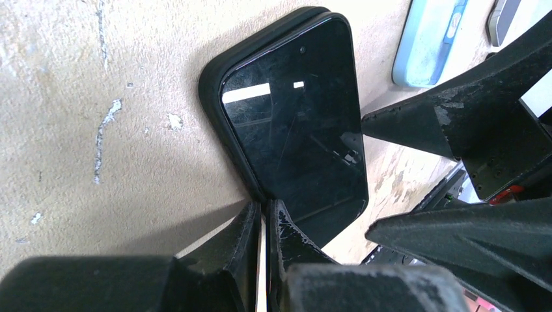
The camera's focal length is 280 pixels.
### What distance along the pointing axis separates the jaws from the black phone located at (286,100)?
25 mm

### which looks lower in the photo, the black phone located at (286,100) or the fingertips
The fingertips

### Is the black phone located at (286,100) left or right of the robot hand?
Right

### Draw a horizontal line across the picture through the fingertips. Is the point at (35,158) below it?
No

